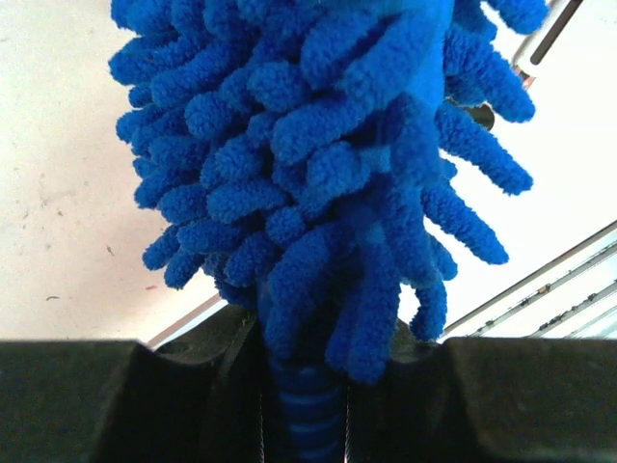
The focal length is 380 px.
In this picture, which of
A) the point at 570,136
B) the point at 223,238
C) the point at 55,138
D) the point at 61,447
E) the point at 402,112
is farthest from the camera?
the point at 55,138

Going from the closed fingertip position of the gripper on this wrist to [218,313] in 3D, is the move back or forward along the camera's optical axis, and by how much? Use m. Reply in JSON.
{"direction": "back", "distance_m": 0.051}

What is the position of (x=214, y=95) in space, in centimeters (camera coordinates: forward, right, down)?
(8.1, -2.0, -2.9)

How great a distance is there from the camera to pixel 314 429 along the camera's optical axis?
0.094 m

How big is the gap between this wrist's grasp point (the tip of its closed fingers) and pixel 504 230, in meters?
0.273

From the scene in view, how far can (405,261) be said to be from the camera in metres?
0.072

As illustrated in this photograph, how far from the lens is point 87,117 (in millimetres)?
371

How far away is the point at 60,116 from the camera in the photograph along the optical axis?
373 mm

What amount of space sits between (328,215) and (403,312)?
29.6 centimetres

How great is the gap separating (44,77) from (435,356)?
46.4 centimetres

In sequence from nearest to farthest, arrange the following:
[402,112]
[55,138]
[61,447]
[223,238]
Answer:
[61,447] < [402,112] < [223,238] < [55,138]

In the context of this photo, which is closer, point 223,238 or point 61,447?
point 61,447

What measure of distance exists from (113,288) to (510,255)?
381 millimetres

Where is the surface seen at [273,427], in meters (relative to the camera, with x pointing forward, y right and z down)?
(0.097, -0.009, 0.051)

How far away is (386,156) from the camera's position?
0.235 feet

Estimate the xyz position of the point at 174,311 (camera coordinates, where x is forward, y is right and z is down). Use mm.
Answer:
(365, -130, 77)

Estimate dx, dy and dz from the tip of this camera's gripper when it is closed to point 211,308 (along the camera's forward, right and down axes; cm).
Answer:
(20.8, -9.0, 5.5)

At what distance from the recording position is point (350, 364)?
7.4 cm

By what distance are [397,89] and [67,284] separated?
1.326 feet

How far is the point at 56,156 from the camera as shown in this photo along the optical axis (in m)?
0.372

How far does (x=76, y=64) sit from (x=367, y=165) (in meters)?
0.414

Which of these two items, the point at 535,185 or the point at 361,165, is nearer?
the point at 361,165

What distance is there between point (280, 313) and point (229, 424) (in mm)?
27

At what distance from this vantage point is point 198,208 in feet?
0.294

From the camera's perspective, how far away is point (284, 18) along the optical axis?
7.2cm

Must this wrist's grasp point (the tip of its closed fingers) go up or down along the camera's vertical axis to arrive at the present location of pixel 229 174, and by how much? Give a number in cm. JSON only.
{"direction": "up", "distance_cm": 3.0}

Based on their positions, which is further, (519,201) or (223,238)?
(519,201)
